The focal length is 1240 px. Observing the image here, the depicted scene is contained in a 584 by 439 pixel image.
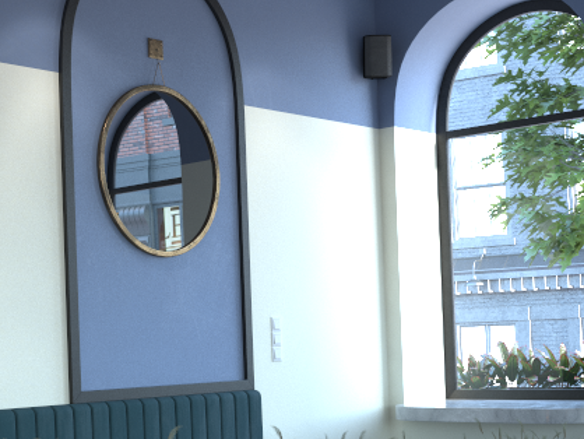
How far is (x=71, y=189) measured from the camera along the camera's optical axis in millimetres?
5681

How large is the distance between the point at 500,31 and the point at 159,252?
290cm

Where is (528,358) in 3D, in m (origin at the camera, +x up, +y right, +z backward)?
(-0.84, 1.42, -7.60)

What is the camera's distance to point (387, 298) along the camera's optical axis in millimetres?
7651

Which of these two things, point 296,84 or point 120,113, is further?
point 296,84

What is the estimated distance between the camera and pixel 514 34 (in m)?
7.80

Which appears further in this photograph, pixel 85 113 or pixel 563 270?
pixel 563 270

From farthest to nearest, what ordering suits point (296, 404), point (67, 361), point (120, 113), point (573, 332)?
point (573, 332), point (296, 404), point (120, 113), point (67, 361)

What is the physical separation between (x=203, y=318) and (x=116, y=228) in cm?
74

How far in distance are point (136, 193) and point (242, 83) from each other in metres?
1.04

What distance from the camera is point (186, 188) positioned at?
20.7 ft

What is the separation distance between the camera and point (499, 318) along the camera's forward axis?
7741mm

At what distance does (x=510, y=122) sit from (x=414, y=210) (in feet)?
2.53

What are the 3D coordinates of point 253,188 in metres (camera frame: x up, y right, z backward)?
(0.17, -0.21, -6.76)

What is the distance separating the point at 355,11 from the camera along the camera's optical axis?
25.2 feet

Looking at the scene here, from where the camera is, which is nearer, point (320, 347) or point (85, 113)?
point (85, 113)

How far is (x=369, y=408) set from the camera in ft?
24.4

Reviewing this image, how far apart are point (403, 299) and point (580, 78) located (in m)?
1.63

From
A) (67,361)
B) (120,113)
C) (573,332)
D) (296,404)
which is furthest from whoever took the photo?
(573,332)

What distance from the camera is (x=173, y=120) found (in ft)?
20.6

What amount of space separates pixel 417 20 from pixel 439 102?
65 cm

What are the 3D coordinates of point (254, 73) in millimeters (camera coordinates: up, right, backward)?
(790, -207, -6857)

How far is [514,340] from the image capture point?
7668mm
